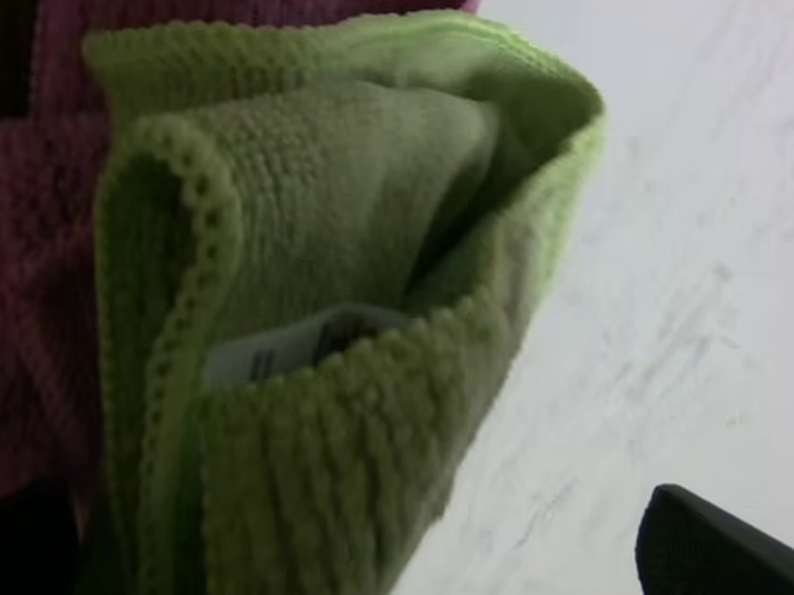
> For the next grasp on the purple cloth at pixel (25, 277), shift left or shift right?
From what I can see, left.
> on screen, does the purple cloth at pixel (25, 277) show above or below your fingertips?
In the picture, the purple cloth at pixel (25, 277) is above the fingertips.
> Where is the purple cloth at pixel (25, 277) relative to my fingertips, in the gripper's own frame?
Move 4.9 centimeters to the left, 3.4 centimeters up and 1.5 centimeters forward.
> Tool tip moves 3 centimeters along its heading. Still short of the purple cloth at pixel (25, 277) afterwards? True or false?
false
